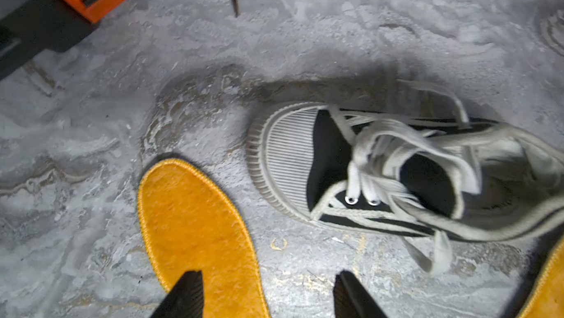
[INFO] distance from camera to the shoe at (461, 177): 5.9 inches
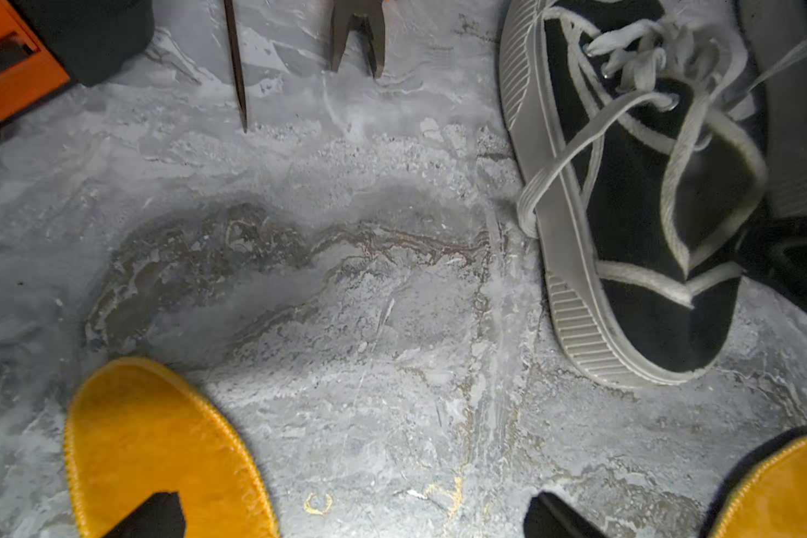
[INFO] distance from camera to the shoe at (644, 171): 7.0 inches
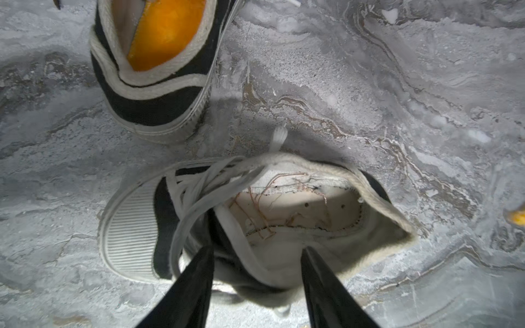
[INFO] distance from camera to the yellow insole at (170, 19): 5.9 inches
